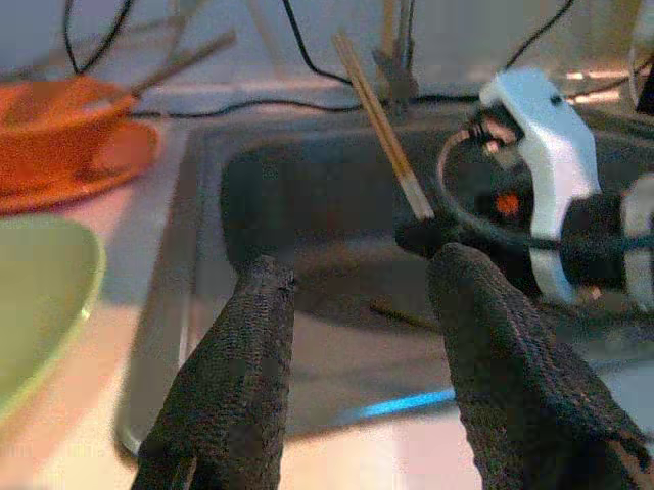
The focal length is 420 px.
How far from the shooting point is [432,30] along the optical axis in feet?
1.764

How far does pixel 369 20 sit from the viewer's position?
50.7 centimetres

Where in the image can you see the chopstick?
(383, 128)

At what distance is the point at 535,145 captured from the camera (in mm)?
185

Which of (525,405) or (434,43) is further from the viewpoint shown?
(434,43)

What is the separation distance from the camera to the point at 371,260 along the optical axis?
1.822 feet

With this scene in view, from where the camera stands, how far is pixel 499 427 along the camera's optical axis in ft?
0.223

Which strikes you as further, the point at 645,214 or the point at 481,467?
the point at 645,214

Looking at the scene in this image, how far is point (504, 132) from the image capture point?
0.192 metres

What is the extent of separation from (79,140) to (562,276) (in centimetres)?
31.5

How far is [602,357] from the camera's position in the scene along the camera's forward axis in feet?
0.611

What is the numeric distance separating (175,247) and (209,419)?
0.709 ft

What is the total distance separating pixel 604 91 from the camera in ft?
2.033

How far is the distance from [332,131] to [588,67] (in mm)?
439

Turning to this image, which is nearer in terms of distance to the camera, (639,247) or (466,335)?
(466,335)

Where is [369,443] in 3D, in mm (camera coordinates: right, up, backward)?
(15, -72, -151)

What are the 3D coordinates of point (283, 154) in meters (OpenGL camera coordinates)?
(-0.052, 0.105, -0.462)

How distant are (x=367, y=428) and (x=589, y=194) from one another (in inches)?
5.54
